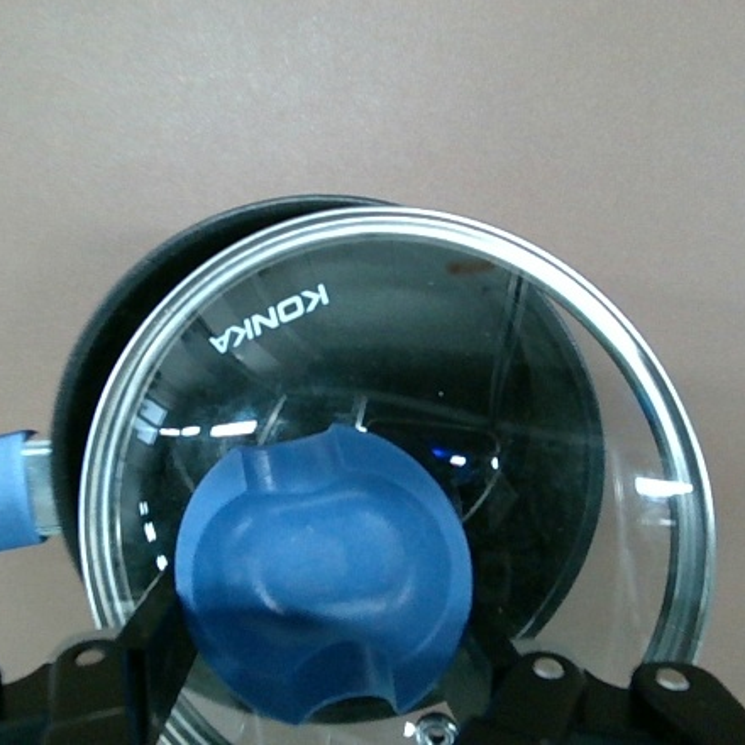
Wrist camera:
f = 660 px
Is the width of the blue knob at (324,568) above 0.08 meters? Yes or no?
No.

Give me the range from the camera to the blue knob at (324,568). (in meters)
0.12 meters.

